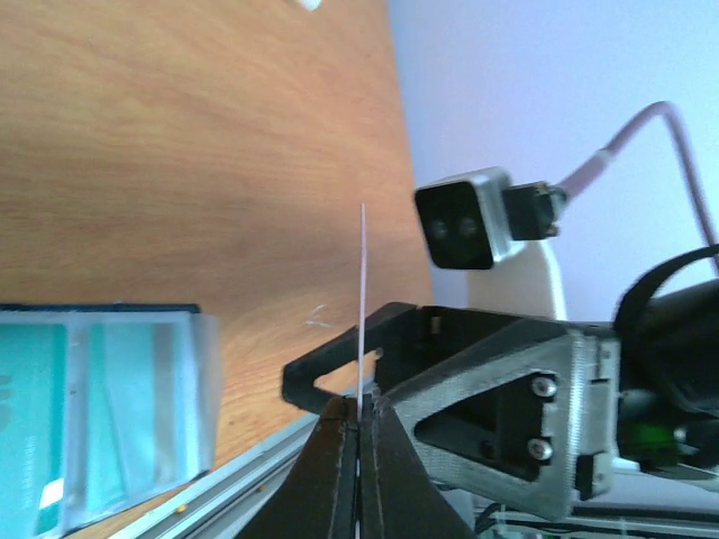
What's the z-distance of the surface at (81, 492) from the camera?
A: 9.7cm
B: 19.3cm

B

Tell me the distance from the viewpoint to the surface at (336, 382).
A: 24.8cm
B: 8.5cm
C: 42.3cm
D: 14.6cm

C

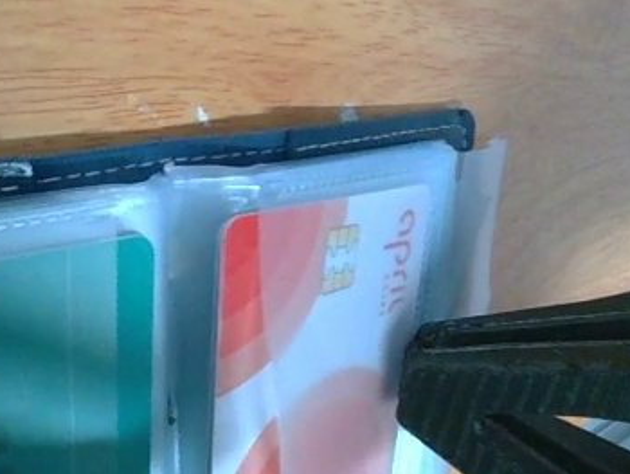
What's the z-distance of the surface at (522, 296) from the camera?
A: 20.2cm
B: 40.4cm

A

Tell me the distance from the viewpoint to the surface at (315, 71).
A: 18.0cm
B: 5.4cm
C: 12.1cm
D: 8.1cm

C

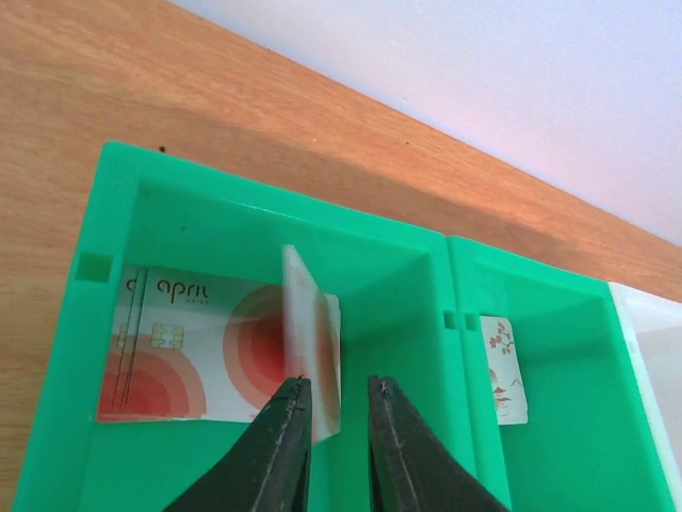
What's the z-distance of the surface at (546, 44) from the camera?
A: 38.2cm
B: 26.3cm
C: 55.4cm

B

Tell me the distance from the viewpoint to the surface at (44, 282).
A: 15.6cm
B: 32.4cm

A

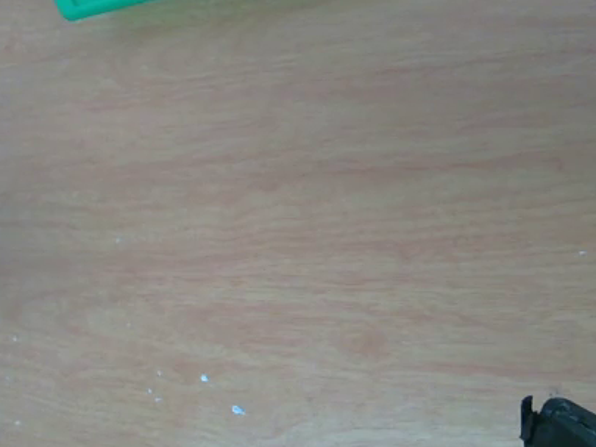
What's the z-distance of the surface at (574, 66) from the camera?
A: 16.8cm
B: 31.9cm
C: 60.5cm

B

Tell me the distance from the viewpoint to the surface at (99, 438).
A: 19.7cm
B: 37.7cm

B

